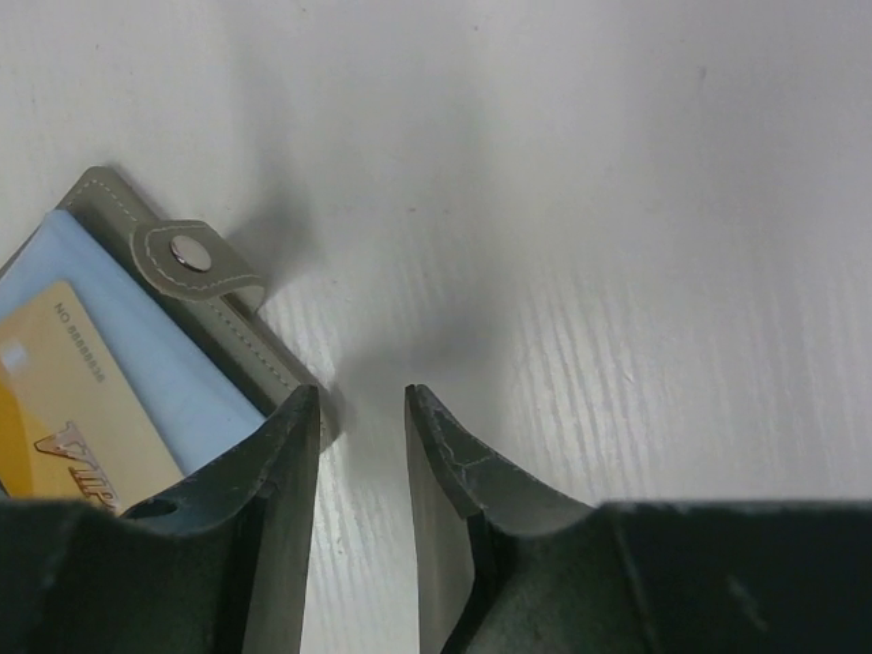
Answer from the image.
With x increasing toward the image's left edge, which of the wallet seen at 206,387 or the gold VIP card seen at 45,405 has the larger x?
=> The gold VIP card
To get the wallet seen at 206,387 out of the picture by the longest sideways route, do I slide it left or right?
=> Right
